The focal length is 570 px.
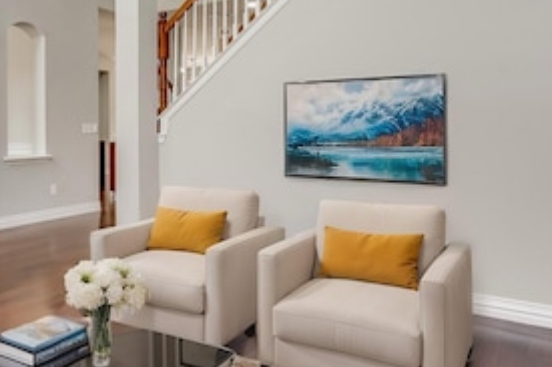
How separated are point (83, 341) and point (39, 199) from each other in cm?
494

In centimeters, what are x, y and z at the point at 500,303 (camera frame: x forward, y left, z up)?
(390, -131, -70)

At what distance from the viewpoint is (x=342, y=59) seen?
13.6ft

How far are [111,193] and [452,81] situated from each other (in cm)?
606

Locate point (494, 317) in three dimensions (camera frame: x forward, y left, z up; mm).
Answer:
(3922, -1279, -790)

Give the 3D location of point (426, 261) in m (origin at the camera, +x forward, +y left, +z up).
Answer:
(3.03, -0.70, -0.36)

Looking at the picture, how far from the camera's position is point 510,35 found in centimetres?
372

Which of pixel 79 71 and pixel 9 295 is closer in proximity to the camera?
pixel 9 295

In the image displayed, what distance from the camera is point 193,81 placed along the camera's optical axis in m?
4.69

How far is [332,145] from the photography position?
13.8 ft

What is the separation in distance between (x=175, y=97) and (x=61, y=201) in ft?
9.25

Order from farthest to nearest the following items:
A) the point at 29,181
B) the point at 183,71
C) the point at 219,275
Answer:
the point at 29,181
the point at 183,71
the point at 219,275

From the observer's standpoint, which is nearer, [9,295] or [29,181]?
[9,295]

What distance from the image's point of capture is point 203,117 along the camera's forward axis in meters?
4.70

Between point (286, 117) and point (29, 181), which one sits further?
point (29, 181)

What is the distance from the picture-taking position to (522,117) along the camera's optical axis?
3.74 metres

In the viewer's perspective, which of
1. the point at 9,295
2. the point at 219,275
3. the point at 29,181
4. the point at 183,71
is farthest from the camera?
the point at 29,181

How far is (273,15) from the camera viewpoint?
14.2ft

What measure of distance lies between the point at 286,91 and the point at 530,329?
6.97 ft

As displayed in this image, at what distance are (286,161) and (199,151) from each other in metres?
0.80

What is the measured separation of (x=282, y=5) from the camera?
4274 mm

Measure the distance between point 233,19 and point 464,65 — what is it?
6.39 ft

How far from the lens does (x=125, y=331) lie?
2.33 m
